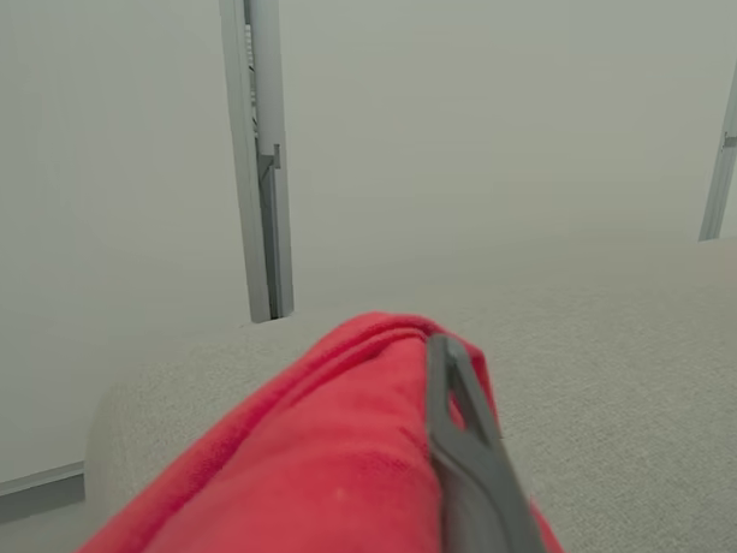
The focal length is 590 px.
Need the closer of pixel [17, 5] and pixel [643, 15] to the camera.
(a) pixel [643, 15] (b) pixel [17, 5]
b
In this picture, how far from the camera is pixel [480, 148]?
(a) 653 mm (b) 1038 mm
b
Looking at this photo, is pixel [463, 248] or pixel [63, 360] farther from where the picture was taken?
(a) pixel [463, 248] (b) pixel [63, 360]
a
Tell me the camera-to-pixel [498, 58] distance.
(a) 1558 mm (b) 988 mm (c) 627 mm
b
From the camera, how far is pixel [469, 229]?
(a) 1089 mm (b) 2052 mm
a
